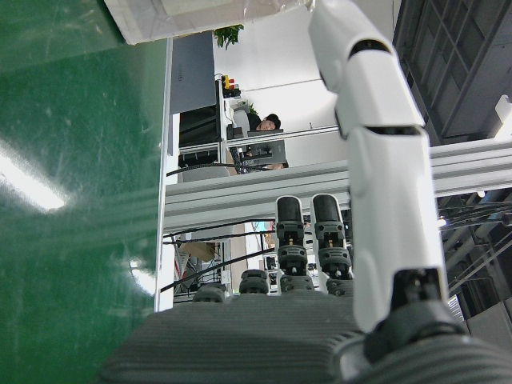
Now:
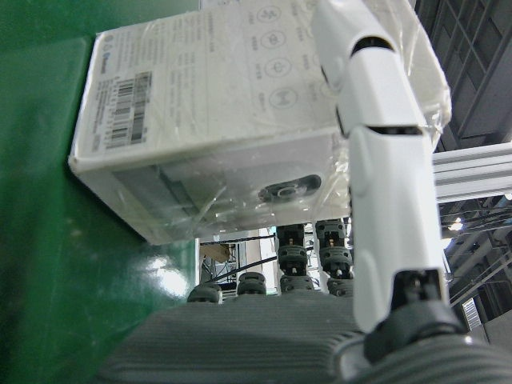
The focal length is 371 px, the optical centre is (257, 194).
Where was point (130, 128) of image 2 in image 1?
moved
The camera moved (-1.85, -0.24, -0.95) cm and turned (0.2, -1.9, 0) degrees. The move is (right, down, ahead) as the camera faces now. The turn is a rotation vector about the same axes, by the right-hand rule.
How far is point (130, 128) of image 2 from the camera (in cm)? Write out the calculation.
Same point in image 1: it moved, so can't triangulate
Depth by eye ≈ 16.4 cm
